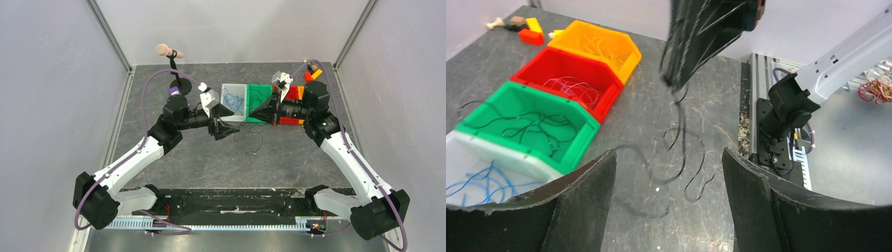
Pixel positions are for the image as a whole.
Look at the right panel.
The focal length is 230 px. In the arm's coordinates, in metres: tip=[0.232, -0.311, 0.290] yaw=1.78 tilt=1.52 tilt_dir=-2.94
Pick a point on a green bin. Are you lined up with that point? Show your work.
Green bin: at (578, 139)
Where the gripper would land if lowered vertically: (652, 240)
Offset right in the image ≈ -0.144 m
Offset up in the image ≈ 0.153 m
Image right, in the arm's axes = (cos(yaw), sin(yaw)) = (cos(1.78), sin(1.78)) = (-0.208, 0.978)
Image up, in the arm's axes = (-sin(yaw), cos(yaw)) = (-0.978, -0.208)
Move = offset right × image right + offset up × image up = -0.144 × (-0.208, 0.978) + 0.153 × (-0.978, -0.208) = (-0.120, -0.173) m
New position = tip + move = (0.232, -0.311) + (-0.120, -0.173) = (0.112, -0.484) m
Distance to move = √((-0.120)² + (-0.173)²) = 0.211 m
Lined up (within 0.02 m)? 0.211 ≥ 0.02, so no
